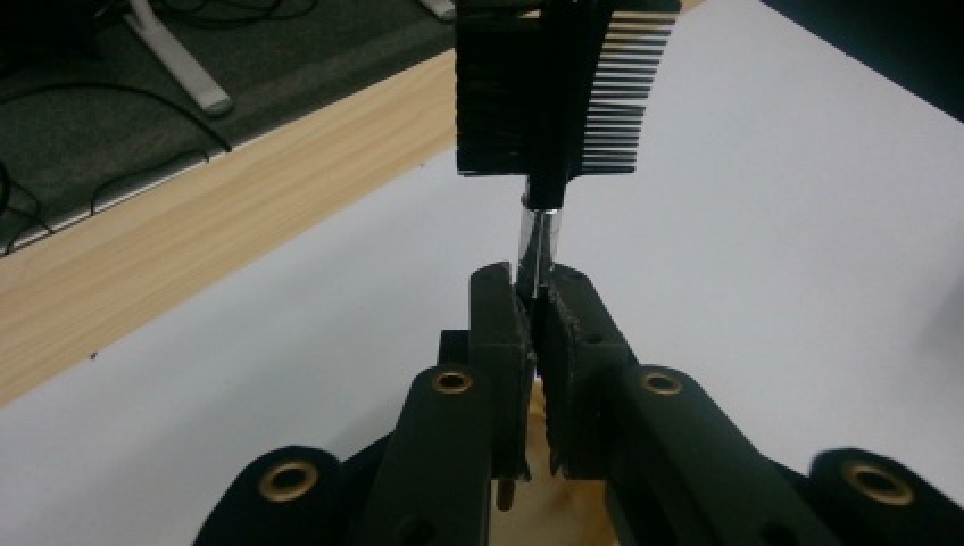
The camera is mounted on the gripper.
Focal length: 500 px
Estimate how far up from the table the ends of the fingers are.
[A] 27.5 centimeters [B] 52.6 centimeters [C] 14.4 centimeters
C

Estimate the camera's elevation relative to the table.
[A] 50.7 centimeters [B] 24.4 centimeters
B

